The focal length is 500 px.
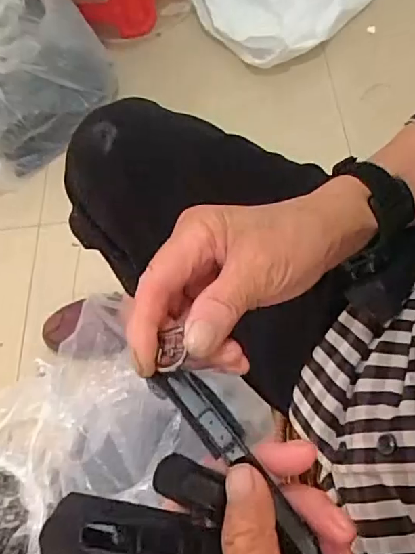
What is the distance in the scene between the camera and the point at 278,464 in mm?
235

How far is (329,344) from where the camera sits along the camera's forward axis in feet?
1.25

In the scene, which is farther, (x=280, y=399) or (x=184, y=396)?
(x=280, y=399)

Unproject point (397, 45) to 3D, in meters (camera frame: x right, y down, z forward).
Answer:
(0.449, -0.549, 1.100)

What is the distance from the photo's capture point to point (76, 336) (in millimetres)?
619

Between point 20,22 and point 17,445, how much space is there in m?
0.78

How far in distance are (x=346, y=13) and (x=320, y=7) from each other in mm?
66

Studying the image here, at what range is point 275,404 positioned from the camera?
48.3 cm

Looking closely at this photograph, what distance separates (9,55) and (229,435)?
96.3cm

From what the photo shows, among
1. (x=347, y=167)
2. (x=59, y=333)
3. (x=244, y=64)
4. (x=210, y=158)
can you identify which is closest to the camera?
(x=347, y=167)

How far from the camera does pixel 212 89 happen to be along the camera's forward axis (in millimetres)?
1100

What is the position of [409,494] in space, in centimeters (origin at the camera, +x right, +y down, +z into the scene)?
(11.5, 12.1, 29.2)

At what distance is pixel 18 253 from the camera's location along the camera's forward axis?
38.13 inches

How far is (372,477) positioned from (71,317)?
0.62 meters

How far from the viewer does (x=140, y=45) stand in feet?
3.78

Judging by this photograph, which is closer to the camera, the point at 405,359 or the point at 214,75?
the point at 405,359

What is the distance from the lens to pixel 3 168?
1019 mm

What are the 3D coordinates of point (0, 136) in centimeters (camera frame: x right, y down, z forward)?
(-39.4, -27.3, 98.5)

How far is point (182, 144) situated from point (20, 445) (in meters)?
0.59

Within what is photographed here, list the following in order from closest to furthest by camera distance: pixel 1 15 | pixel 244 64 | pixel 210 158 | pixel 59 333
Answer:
pixel 210 158
pixel 59 333
pixel 1 15
pixel 244 64

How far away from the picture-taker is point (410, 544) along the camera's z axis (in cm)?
29.4

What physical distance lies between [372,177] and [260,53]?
34.50 inches

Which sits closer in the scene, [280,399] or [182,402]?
[182,402]
